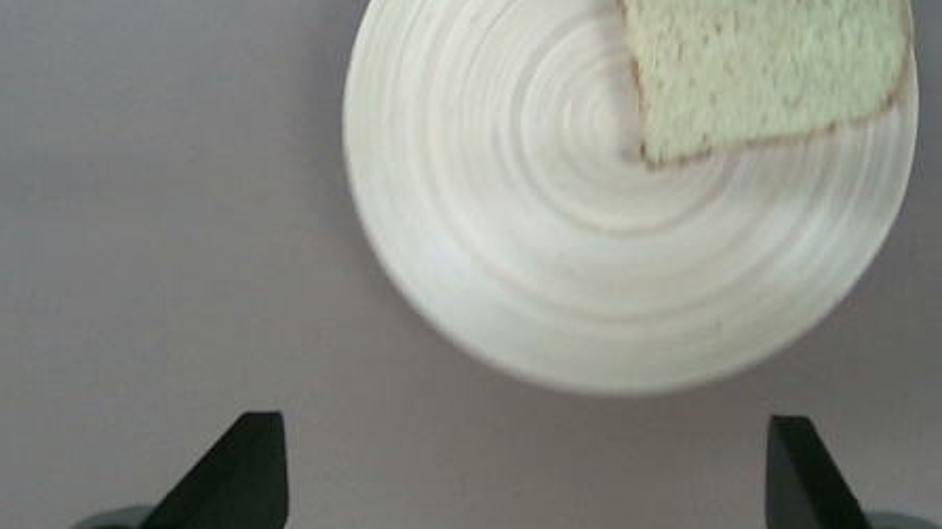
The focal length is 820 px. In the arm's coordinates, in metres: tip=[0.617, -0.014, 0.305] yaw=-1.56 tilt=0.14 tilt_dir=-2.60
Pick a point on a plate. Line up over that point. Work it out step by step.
Plate: at (511, 190)
Where the gripper would land: (519, 154)
Gap right in the image ≈ -0.006 m
Gap up in the image ≈ -0.020 m
Image right, in the arm's axes = (cos(yaw), sin(yaw)) = (cos(-1.56), sin(-1.56)) = (0.011, -1.000)
Image up, in the arm's axes = (-sin(yaw), cos(yaw)) = (1.000, 0.011)
Move = gap right · image right + gap up · image up = -0.006 · (0.011, -1.000) + (-0.020) · (1.000, 0.011) = (-0.020, 0.006) m
New position = tip + move = (0.617, -0.014) + (-0.020, 0.006) = (0.597, -0.008) m
Distance to move = √((-0.020)² + 0.006²) = 0.021 m
Lined up already (within 0.02 m)? 0.021 ≥ 0.02, so no
